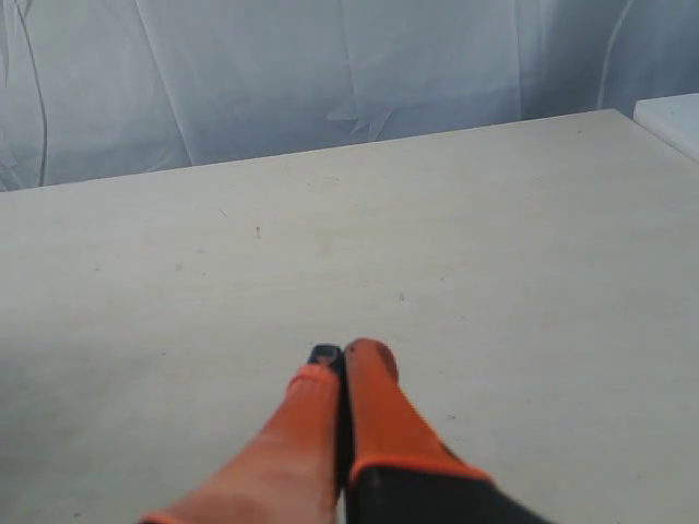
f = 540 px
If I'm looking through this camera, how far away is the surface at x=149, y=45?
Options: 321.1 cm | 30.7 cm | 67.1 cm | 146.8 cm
67.1 cm
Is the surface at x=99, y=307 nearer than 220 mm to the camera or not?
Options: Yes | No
No
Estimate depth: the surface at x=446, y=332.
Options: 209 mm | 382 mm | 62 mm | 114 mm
382 mm
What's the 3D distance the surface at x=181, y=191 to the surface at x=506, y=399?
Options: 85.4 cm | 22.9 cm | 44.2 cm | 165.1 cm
44.2 cm
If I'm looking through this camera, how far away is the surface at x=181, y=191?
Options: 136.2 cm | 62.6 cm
62.6 cm
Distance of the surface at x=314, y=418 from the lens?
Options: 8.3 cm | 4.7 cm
8.3 cm
